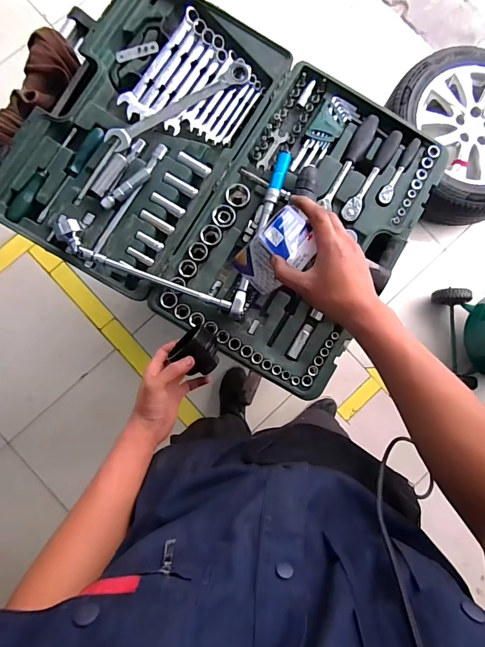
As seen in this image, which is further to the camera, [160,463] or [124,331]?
[124,331]

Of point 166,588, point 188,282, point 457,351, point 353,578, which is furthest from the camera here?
point 457,351

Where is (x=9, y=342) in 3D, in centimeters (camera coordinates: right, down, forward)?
(-89.9, 7.3, 149.3)

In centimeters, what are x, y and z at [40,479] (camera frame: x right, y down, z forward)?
(-77.3, 59.9, 147.9)

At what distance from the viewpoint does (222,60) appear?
2.255ft

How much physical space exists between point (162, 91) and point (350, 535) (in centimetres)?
74.9

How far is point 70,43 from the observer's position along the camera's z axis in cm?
74.1

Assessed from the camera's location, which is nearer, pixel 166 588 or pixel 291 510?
pixel 166 588

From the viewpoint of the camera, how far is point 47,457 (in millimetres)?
1478

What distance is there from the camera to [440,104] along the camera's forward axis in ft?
4.512

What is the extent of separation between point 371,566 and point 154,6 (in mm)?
925

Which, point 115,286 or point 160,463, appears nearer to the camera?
point 160,463

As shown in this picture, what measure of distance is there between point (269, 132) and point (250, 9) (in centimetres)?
131.7

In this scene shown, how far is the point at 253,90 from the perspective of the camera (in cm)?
68.7

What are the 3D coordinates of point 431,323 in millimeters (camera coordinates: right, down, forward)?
(799, -1, 1526)

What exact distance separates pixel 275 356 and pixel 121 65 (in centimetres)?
60.7

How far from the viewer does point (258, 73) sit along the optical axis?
0.685 m

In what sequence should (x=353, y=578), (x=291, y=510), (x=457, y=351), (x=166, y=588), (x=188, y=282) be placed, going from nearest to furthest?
(x=166, y=588)
(x=353, y=578)
(x=291, y=510)
(x=188, y=282)
(x=457, y=351)

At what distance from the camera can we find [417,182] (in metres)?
0.659

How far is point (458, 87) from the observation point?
4.499ft

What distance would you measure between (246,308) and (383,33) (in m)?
1.662

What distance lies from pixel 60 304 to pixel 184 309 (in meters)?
1.086

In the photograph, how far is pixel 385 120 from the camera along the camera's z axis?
672 millimetres
